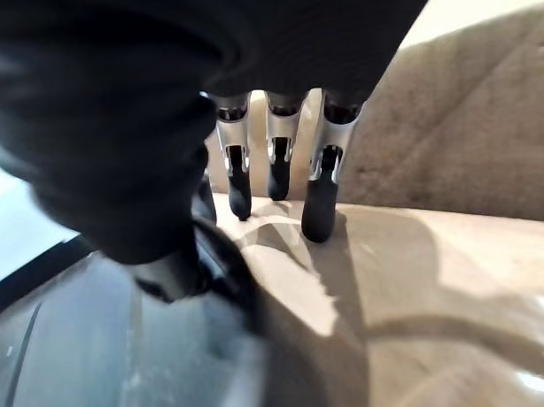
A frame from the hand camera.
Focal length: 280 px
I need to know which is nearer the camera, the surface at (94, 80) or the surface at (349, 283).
the surface at (94, 80)
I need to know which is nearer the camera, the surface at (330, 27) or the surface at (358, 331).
the surface at (330, 27)
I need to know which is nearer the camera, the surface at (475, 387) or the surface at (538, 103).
the surface at (475, 387)
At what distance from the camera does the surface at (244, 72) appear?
0.075 meters
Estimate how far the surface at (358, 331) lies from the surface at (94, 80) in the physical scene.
0.114 meters
